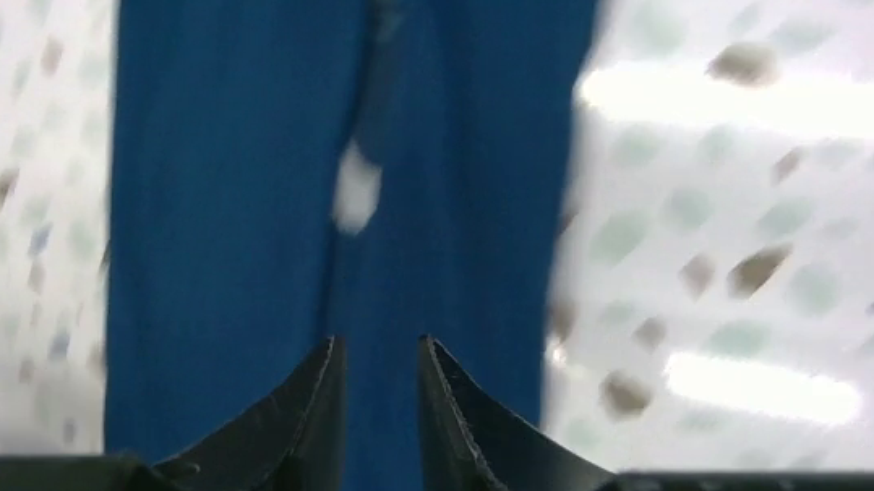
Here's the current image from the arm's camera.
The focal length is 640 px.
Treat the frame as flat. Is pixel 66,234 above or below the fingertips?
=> Above
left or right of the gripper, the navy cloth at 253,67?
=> Left
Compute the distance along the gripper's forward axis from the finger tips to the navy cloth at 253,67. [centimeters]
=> 16.2 centimeters
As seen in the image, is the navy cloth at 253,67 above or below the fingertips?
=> Above
